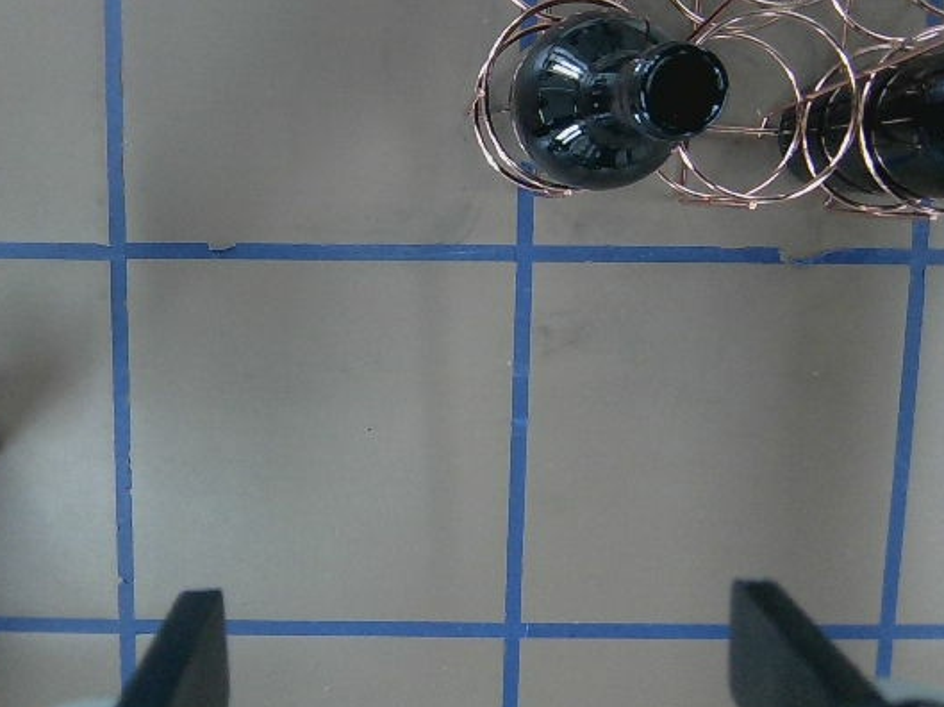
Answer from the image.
<question>how far from the bottle @ (607,93) are the gripper tips right now
A) 8 in
B) 11 in</question>
<answer>A)</answer>
